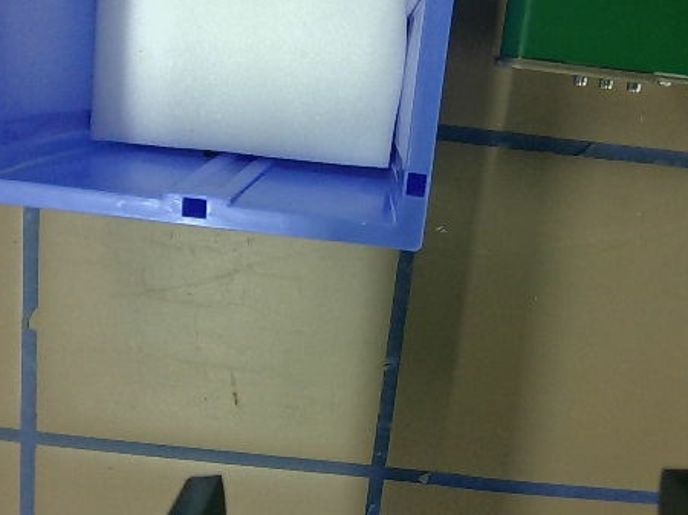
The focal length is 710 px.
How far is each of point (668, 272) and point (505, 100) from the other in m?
0.15

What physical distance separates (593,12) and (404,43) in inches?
3.97

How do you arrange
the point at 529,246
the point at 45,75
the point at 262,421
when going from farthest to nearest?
the point at 262,421 → the point at 529,246 → the point at 45,75

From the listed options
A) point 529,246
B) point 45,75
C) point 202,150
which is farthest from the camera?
point 529,246

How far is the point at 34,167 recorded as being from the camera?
1.109 feet

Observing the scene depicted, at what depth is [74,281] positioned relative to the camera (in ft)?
1.55

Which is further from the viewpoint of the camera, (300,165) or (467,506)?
(467,506)

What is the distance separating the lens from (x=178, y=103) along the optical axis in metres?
0.40

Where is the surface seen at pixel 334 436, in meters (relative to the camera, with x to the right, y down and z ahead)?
(-0.007, 0.123, 0.490)

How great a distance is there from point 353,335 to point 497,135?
160mm

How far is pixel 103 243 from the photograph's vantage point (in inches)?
18.26

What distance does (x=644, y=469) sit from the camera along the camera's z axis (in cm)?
48.4

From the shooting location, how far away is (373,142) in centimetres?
40.0

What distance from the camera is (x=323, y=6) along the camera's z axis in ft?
1.26

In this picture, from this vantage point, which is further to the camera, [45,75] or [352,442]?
[352,442]

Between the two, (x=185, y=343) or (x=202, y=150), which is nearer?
(x=202, y=150)

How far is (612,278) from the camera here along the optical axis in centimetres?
44.9

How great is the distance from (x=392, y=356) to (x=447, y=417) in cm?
5.8

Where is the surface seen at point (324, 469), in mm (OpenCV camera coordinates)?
(-13, 147, 497)

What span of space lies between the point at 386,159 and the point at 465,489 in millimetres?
246

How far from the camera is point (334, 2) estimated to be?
38.2cm

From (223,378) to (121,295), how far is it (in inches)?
3.40

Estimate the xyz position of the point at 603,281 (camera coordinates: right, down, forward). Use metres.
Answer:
(0.168, 0.016, 0.450)
